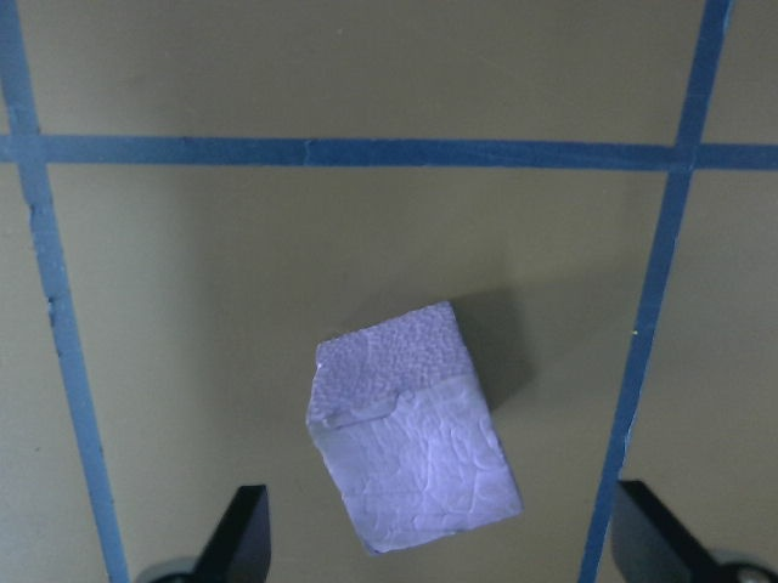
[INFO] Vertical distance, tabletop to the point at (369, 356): 2.7 cm
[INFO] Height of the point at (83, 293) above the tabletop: 0.0 cm
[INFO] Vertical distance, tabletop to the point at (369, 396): 5.4 cm
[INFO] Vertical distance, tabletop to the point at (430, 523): 6.3 cm
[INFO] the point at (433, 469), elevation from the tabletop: 6.2 cm
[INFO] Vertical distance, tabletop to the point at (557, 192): 0.0 cm
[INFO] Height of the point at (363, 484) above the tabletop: 6.2 cm
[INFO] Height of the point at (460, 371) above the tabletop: 5.6 cm
